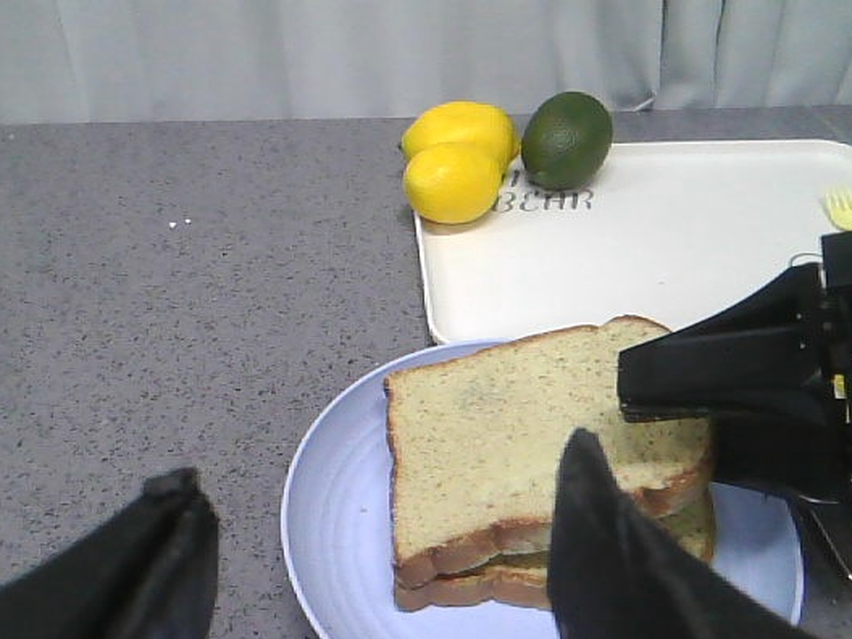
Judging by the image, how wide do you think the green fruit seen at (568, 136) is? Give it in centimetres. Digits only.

6.4

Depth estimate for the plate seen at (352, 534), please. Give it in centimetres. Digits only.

36.7

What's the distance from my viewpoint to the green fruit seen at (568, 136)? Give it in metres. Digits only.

0.589

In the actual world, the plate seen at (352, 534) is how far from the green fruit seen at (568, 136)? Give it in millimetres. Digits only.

362

